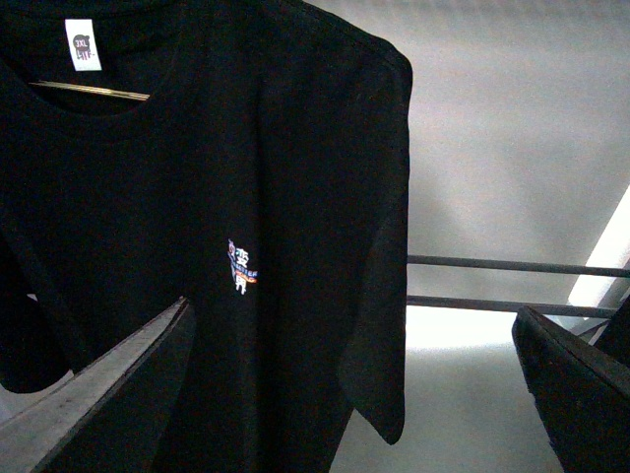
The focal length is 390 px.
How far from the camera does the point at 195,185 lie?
29.1cm

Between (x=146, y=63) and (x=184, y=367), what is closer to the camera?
(x=184, y=367)

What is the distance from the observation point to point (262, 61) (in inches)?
9.37

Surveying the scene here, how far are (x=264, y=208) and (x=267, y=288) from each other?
0.076 meters

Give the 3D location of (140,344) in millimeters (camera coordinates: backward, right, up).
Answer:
(-79, -35, -21)

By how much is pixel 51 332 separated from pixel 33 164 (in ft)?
0.712

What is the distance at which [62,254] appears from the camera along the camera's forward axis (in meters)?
0.354

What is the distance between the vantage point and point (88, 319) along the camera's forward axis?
0.392m

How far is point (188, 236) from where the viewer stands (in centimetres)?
32.4

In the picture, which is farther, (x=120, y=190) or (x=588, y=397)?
(x=120, y=190)

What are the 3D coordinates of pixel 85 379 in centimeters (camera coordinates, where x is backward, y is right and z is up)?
(-6.9, -4.1, -2.5)

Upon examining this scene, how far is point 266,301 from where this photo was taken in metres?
0.341

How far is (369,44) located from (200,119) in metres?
0.117

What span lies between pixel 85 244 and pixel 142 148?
0.406 feet

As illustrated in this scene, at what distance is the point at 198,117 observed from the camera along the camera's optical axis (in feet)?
0.852

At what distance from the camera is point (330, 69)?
233 mm

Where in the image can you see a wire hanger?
[89,91]
